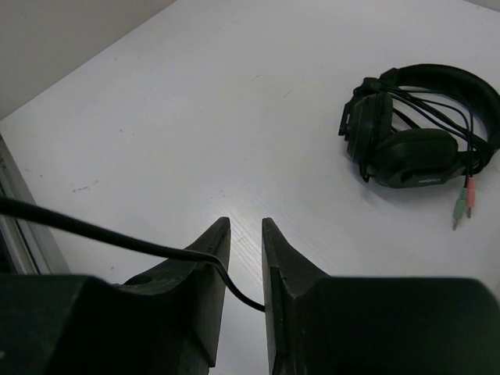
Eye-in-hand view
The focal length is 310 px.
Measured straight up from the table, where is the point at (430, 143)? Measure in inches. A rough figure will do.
3
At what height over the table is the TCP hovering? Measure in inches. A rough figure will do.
8
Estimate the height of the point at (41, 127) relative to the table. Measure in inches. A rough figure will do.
0
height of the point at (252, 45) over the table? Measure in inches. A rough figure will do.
0
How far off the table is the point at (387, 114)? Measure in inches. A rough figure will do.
3
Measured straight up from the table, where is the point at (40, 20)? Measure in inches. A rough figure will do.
4
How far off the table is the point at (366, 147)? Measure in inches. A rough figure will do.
2
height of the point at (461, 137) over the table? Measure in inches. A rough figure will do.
2
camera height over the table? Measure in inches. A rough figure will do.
13
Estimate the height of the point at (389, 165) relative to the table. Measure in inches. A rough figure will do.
2
